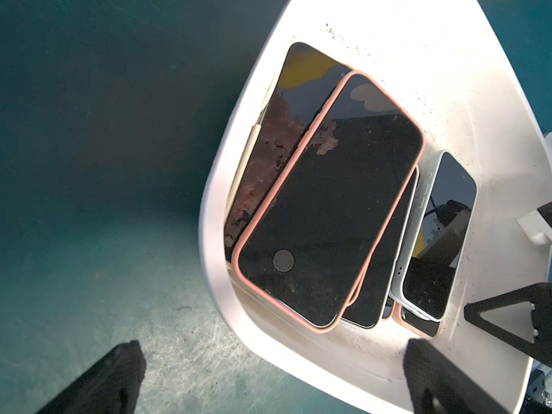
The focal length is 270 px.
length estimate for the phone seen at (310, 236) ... 16.4 centimeters
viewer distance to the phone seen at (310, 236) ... 17.0 centimeters
